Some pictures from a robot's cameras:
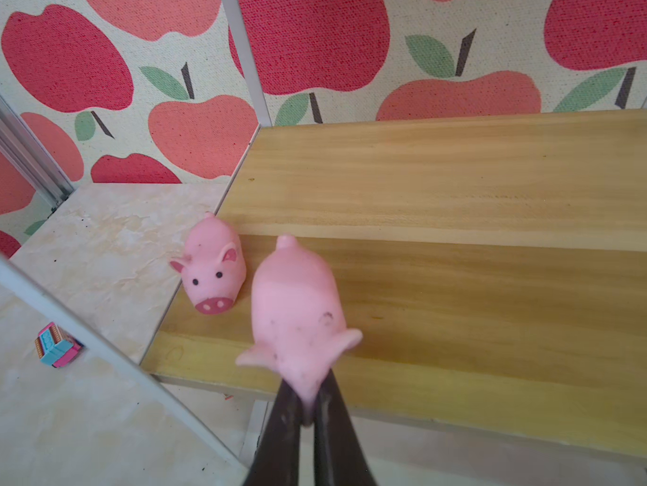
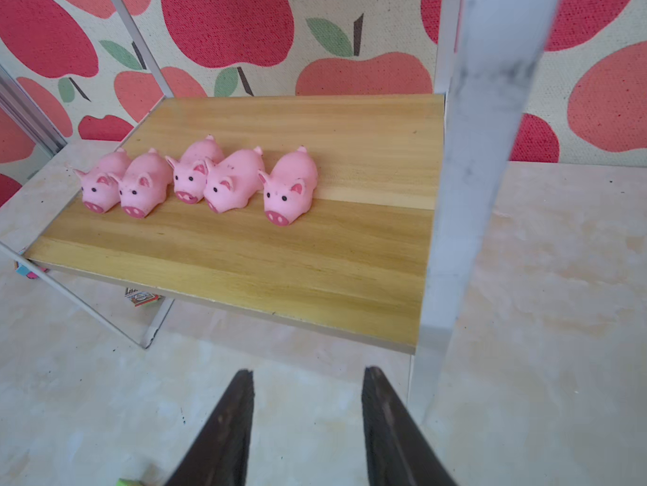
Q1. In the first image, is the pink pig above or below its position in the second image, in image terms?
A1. below

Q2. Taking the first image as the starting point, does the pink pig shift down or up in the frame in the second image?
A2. up

